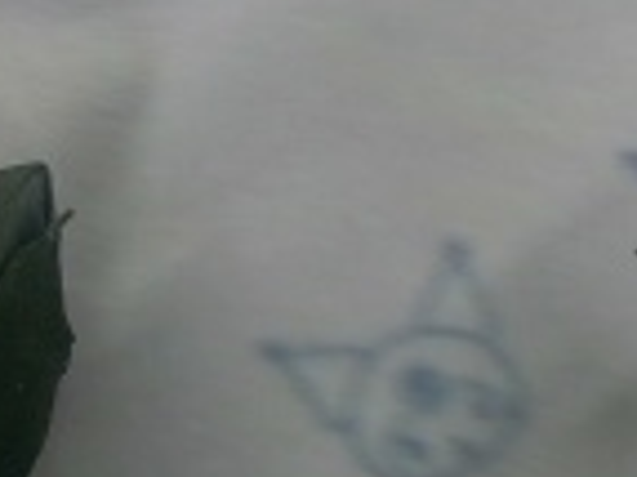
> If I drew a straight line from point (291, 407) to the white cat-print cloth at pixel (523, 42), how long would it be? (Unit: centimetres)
6.7 centimetres.
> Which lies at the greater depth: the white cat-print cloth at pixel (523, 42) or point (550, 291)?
The white cat-print cloth at pixel (523, 42).
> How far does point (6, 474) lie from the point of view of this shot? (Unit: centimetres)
8.0 centimetres.
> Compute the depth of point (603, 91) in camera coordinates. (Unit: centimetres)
13.7 centimetres.
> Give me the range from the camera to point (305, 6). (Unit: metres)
0.136 metres.
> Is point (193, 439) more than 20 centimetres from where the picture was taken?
No.
